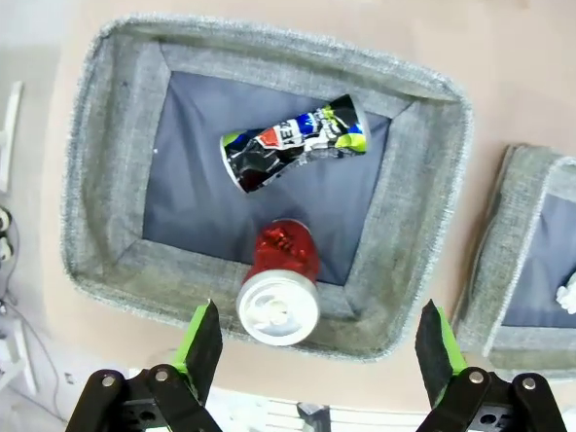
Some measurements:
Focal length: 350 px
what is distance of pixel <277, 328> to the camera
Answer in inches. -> 8.1 in
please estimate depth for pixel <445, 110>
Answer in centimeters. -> 24.8 cm
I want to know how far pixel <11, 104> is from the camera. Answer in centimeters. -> 114.3 cm
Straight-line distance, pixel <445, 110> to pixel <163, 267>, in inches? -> 11.2 in
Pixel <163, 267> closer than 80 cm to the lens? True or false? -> true
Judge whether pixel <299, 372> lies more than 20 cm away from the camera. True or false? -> true
